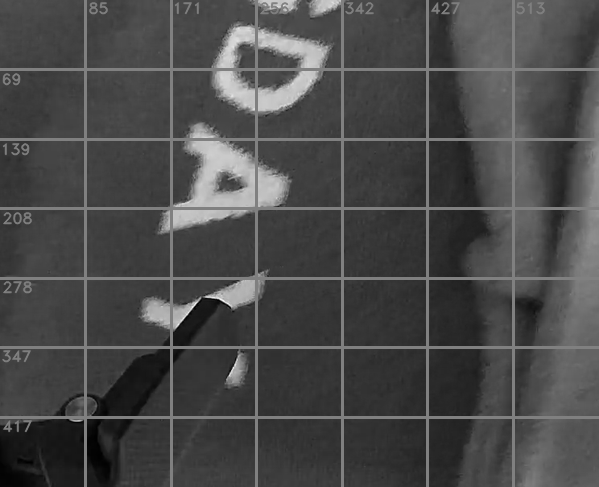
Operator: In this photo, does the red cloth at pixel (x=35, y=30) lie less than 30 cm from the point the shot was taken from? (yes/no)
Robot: Yes
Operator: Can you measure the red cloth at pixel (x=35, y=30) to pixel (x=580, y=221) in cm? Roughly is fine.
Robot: 18
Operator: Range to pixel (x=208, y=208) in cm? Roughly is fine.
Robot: 14
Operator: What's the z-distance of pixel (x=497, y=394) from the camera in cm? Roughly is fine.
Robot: 14
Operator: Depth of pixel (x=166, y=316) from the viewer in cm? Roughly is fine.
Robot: 14
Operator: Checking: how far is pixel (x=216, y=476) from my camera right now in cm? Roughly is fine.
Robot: 14
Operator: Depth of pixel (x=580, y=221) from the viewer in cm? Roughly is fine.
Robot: 13
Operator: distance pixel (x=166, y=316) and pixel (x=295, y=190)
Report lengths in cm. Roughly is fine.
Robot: 5
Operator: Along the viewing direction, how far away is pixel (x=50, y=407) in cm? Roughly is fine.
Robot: 14
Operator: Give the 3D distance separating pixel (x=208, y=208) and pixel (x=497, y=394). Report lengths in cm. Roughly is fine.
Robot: 10
